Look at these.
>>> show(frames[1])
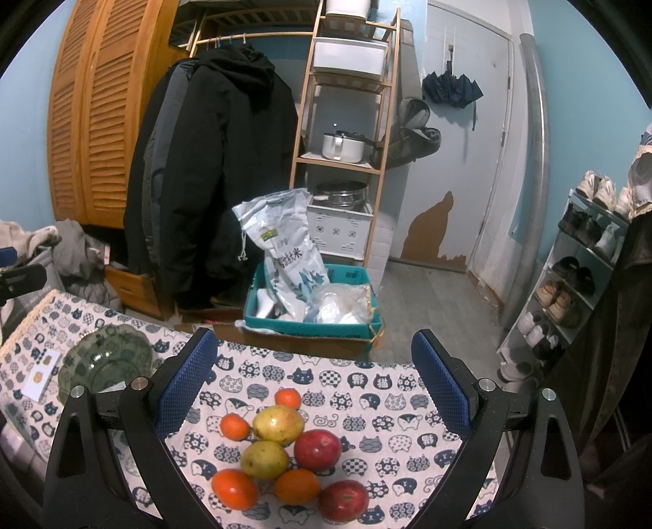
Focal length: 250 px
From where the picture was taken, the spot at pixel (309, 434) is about twelve inches away.
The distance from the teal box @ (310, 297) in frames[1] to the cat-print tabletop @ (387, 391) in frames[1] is thirteen inches.
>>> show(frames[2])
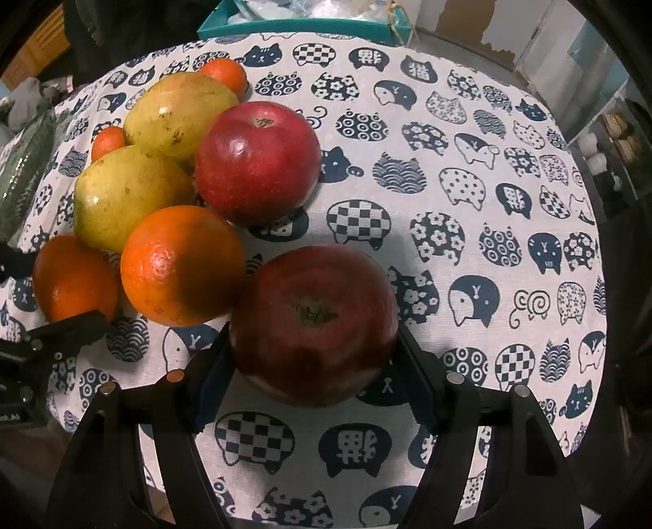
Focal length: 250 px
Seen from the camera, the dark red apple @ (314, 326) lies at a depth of three inches.
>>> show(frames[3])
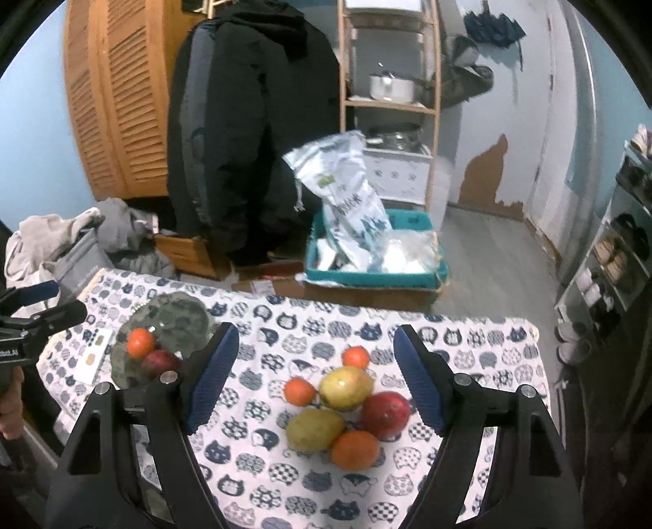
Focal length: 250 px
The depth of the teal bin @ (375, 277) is twenty-two inches.
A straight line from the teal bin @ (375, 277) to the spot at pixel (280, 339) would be ten inches long.
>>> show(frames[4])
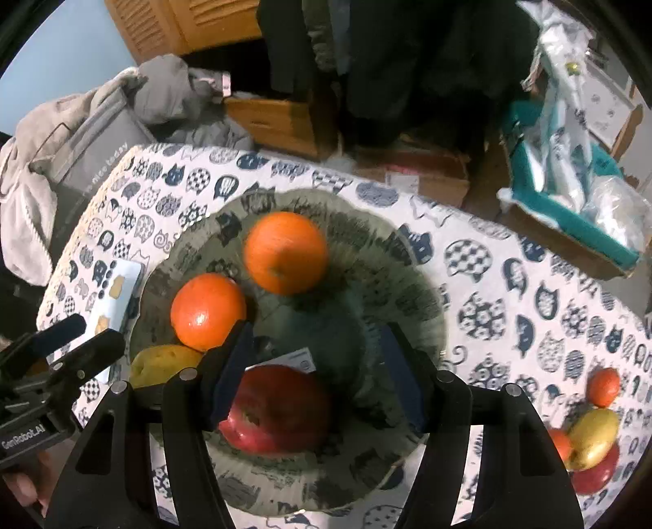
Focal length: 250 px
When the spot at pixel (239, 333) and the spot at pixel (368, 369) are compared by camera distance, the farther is the spot at pixel (368, 369).
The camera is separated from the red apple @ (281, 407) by five inches.
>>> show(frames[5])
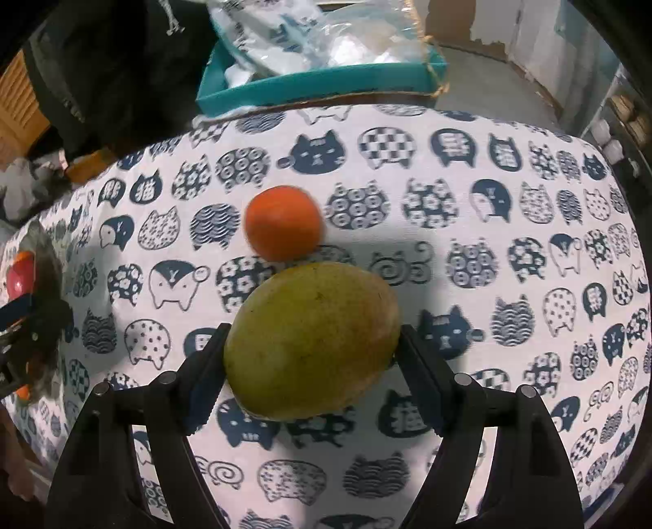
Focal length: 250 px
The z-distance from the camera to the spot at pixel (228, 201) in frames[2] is five inches.
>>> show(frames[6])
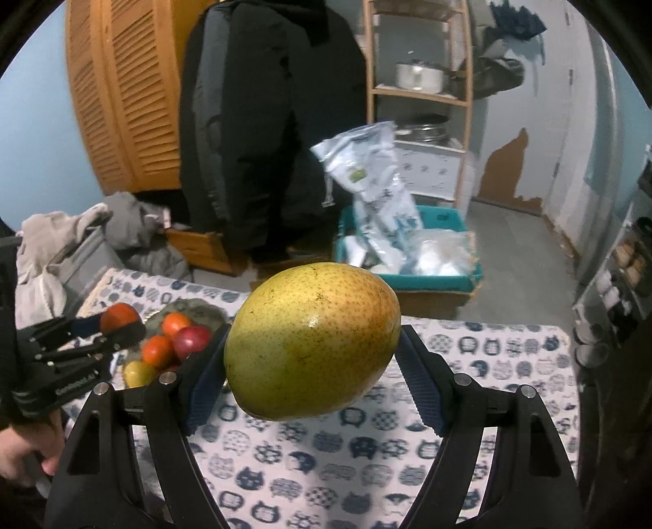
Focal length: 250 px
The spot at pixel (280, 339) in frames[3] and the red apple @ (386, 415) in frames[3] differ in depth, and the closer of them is the red apple @ (386, 415) in frames[3].
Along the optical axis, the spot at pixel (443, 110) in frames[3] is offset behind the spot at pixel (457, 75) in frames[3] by eleven inches.
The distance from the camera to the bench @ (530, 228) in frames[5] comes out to five inches.
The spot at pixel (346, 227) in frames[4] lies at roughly nine inches from the camera.
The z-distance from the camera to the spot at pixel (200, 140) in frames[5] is seven inches.
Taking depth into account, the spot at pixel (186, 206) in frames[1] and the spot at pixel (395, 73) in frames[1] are thirty inches apart.
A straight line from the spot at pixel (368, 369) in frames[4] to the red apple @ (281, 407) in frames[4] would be three inches long.
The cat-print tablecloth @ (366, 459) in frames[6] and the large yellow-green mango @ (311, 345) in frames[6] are twelve inches apart.
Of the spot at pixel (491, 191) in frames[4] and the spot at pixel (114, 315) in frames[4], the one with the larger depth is the spot at pixel (491, 191) in frames[4].
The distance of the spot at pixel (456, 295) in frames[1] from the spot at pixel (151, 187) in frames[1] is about sixty-seven inches.
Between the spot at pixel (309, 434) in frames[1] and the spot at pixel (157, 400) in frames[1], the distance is thirteen inches.
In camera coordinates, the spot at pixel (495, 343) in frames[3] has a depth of fourteen inches.
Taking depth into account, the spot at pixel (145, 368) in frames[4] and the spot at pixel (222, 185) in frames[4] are eight inches apart.
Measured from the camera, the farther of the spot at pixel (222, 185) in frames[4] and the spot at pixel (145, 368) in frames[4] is the spot at pixel (222, 185) in frames[4].
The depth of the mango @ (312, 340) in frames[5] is three inches.
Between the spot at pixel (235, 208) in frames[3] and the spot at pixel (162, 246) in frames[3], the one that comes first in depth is the spot at pixel (235, 208) in frames[3].
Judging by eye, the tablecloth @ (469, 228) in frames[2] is six inches from the camera.
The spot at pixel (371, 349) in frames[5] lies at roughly three inches from the camera.
